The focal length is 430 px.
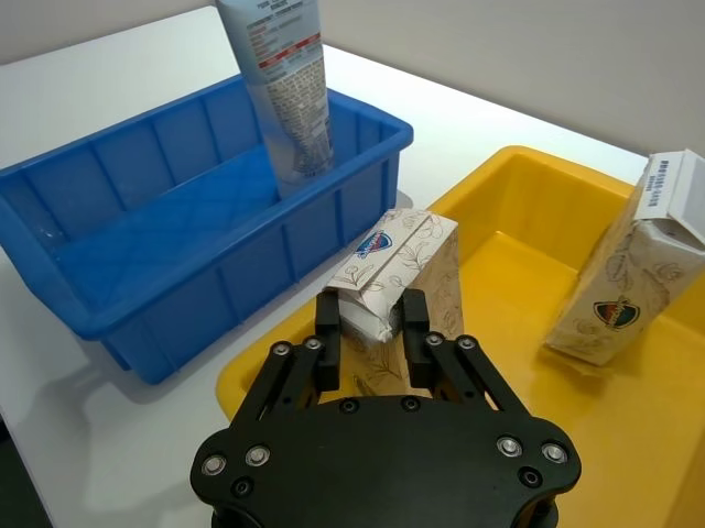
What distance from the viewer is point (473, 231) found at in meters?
0.279

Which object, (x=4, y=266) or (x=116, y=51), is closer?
(x=4, y=266)

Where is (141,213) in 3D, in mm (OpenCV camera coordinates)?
(-173, -39, 351)

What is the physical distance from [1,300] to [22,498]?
14.1cm

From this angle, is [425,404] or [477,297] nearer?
[425,404]

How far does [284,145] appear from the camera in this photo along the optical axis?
281 millimetres

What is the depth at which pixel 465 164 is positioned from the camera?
0.367m

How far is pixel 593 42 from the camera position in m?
0.327

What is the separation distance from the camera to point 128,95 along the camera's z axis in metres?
0.497

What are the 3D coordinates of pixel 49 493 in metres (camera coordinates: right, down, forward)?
(-0.151, 0.115, 0.212)

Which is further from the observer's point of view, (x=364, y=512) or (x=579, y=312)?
(x=579, y=312)

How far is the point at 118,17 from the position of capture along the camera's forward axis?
2.072 ft

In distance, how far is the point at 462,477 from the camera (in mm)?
95

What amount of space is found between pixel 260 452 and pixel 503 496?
0.184ft

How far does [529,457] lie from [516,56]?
0.376m

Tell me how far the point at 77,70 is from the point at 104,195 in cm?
33.4

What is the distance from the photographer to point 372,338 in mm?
158

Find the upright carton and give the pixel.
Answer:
(638, 265)
